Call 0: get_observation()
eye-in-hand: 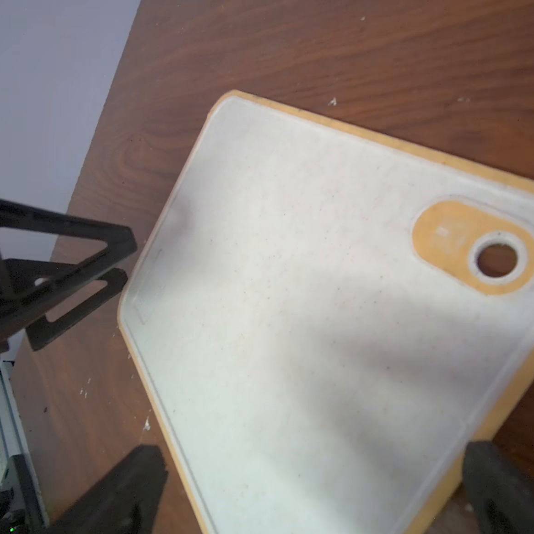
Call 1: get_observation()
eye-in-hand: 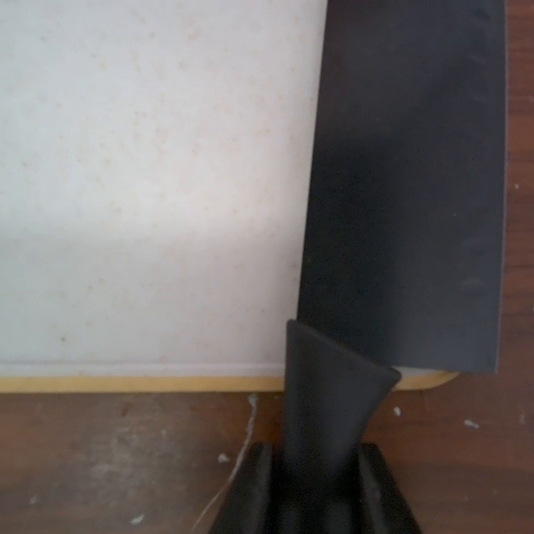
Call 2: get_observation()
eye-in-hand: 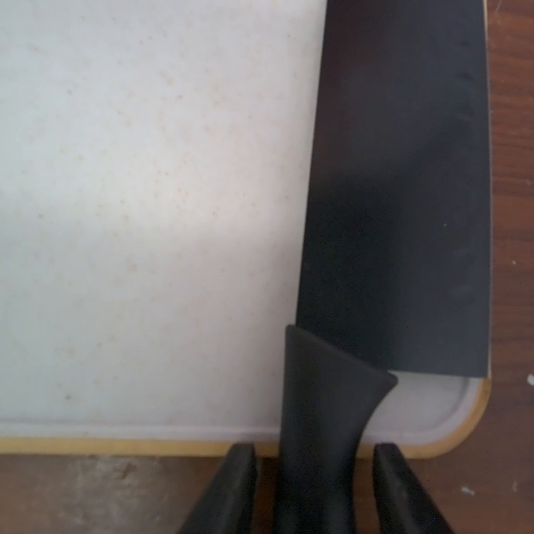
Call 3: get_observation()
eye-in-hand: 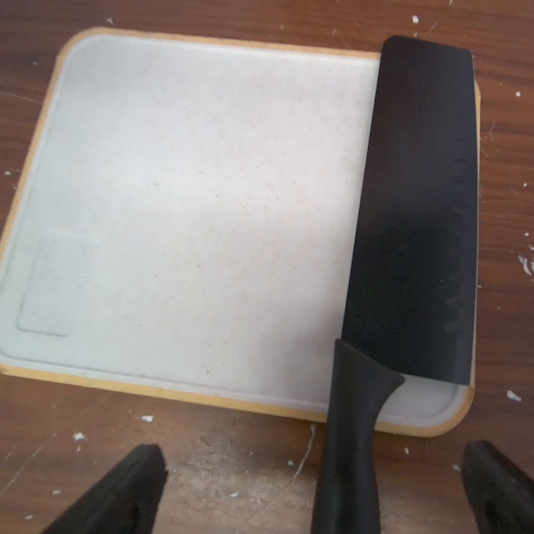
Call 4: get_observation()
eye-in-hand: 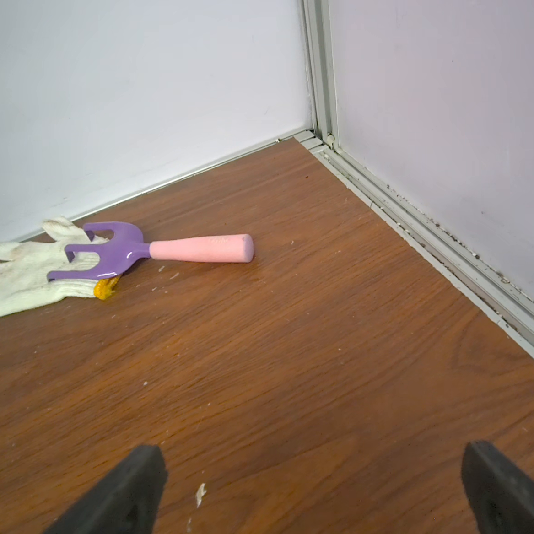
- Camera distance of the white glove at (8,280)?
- Around 346 mm.
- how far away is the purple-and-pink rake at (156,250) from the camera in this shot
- About 332 mm from the camera.
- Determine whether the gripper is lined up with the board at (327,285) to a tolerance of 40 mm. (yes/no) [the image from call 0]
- yes
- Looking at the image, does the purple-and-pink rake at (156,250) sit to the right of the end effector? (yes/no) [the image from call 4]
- no
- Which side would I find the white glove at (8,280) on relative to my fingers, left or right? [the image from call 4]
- Hmm, left.
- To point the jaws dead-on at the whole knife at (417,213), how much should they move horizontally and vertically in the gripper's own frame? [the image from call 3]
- Translate 67 mm to the right and 39 mm up.
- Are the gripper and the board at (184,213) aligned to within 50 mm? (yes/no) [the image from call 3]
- no
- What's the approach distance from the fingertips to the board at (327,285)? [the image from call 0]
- 67 mm forward.
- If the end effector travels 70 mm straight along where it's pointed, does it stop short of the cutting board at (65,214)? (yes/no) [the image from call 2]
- no
